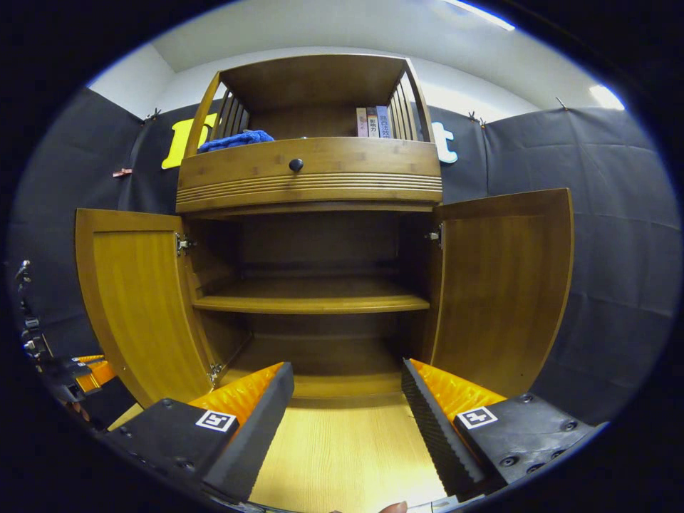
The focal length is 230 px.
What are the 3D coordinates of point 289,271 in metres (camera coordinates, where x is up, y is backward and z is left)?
(-0.058, -0.753, 0.176)

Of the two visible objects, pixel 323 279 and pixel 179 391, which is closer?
pixel 179 391

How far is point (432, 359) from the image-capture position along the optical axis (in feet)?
1.424

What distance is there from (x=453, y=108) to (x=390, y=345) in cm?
139.5

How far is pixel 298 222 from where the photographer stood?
0.734m

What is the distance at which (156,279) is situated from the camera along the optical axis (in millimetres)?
279

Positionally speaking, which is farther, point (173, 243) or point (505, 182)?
point (505, 182)

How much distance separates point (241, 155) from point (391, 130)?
492mm

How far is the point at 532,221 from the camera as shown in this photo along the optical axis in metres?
0.196

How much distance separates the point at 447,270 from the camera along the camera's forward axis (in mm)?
396

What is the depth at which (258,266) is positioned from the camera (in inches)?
29.12

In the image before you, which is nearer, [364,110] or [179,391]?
[179,391]

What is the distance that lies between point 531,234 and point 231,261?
0.700m

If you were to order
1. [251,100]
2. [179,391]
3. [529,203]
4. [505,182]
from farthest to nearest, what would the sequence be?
1. [505,182]
2. [251,100]
3. [179,391]
4. [529,203]

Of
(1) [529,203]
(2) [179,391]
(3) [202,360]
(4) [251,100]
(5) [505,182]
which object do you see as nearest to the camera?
(1) [529,203]

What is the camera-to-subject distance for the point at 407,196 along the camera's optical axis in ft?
1.321

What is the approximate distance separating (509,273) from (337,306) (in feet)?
1.023

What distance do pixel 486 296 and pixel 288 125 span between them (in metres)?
0.849

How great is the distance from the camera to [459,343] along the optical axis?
0.347 m

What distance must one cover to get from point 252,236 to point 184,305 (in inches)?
16.05

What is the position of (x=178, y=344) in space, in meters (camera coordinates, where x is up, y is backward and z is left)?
(-0.180, -0.309, 0.300)

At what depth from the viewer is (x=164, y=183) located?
2.307 feet

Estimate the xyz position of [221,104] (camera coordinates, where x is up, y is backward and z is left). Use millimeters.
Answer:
(509, -454, 352)
